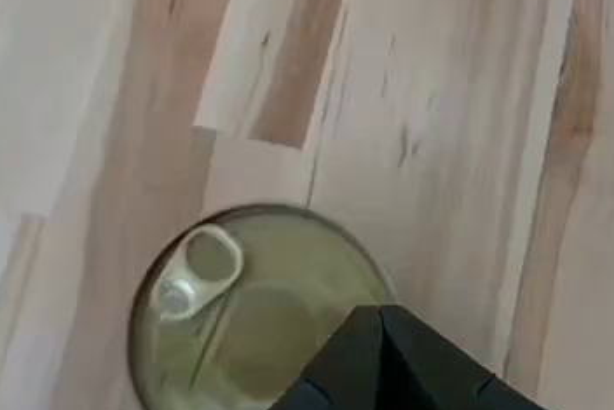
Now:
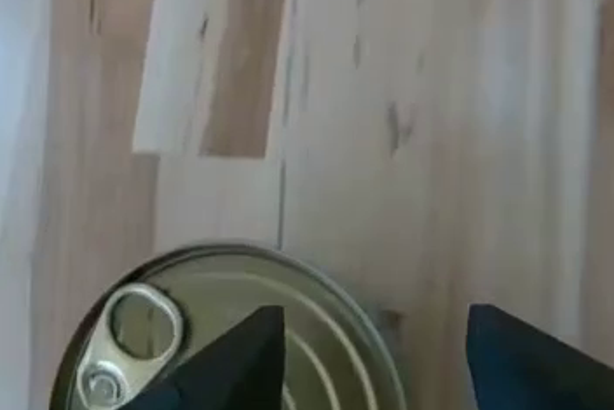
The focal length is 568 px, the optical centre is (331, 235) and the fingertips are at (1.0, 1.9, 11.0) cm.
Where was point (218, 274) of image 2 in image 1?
[275, 228]
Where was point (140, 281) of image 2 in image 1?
[214, 224]
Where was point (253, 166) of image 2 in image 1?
[292, 152]
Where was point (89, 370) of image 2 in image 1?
[164, 285]
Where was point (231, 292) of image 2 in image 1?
[284, 241]
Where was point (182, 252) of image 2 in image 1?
[246, 207]
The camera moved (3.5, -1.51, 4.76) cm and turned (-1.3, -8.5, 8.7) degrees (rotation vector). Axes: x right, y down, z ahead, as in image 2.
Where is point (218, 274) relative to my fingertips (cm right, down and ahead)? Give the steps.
Match in image 1: (275, 228)
Lens distortion: small
With the camera's turn undone = (275, 228) rotated by (1.3, 8.5, -8.7) degrees = (358, 217)
Shift in x = 358 − 218 = 140 px
Pixels from centre = 358 − 331 = 27 px
Depth = (focal length × move right − pixels from centre × move ahead) ÷ shift = (568 × 3.5 − 27 × 4.76) ÷ 140 = (1988 − 128.52) ÷ 140 = 1859.48 ÷ 140 = 13.3 cm
Right of the camera = (x − centre x) × depth ÷ focal length = (218 − 331) × 13.3 ÷ 568 = -2.6 cm
Down from the camera = (y − centre y) × depth ÷ focal length = (274 − 235) × 13.3 ÷ 568 = 0.9 cm
From the fingertips = (right, down, depth) − fingertips = (-2.6, 0.9, 13.3) − (1.0, 1.9, 11.0) = (-3.6, -1.0, 2.3) cm
If I closed now, would that point be between the fingertips? no
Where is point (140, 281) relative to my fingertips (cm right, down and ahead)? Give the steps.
Match in image 1: (214, 224)
Lens distortion: small
With the camera's turn undone = (214, 224) rotated by (1.3, 8.5, -8.7) degrees = (298, 223)
Shift in x = 298 − 140 = 158 px
Pixels from centre = 298 − 331 = -33 px
Depth = (focal length × move right − pixels from centre × move ahead) ÷ shift = (568 × 3.5 − (-33) × 4.76) ÷ 158 = (1988 − (-157.08)) ÷ 158 = 2145.08 ÷ 158 = 13.6 cm
Right of the camera = (x − centre x) × depth ÷ focal length = (140 − 331) × 13.6 ÷ 568 = -4.6 cm
Down from the camera = (y − centre y) × depth ÷ focal length = (281 − 235) × 13.6 ÷ 568 = 1.1 cm
From the fingertips = (right, down, depth) − fingertips = (-4.6, 1.1, 13.6) − (1.0, 1.9, 11.0) = (-5.6, -0.8, 2.6) cm
If I closed now, would that point be between the fingertips? no
